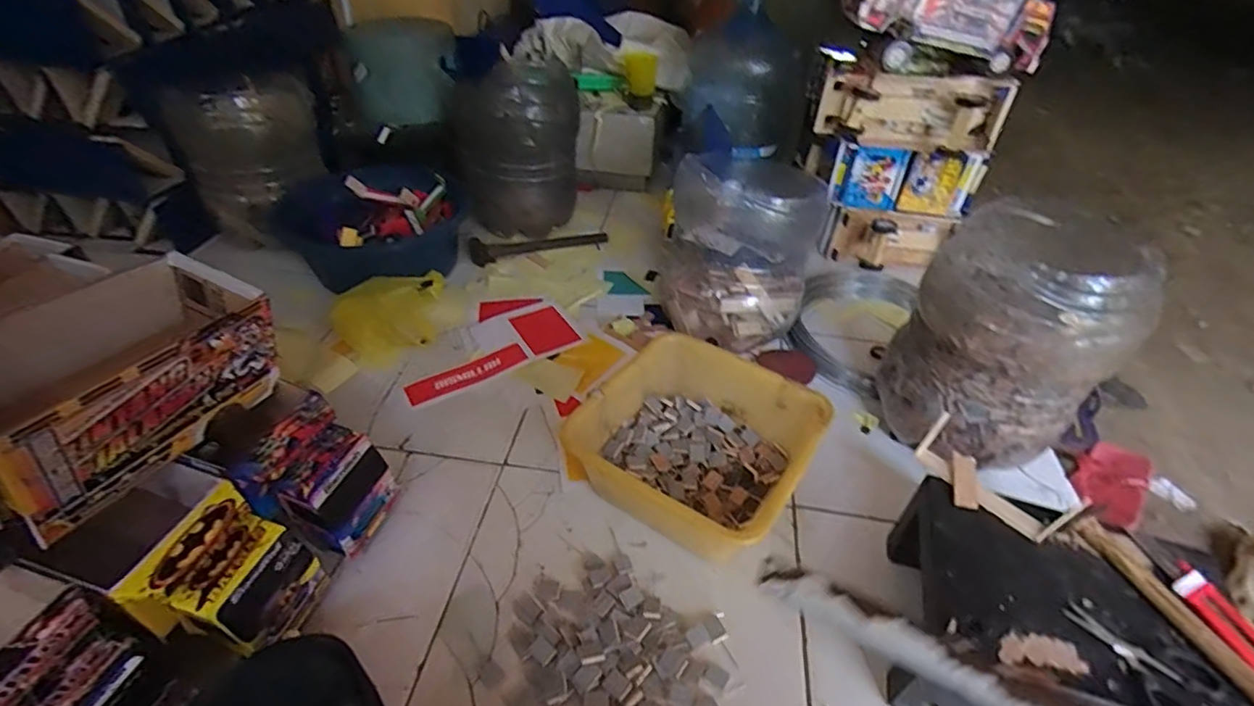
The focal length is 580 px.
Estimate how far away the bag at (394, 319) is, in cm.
102.7
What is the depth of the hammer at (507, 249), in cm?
125.7
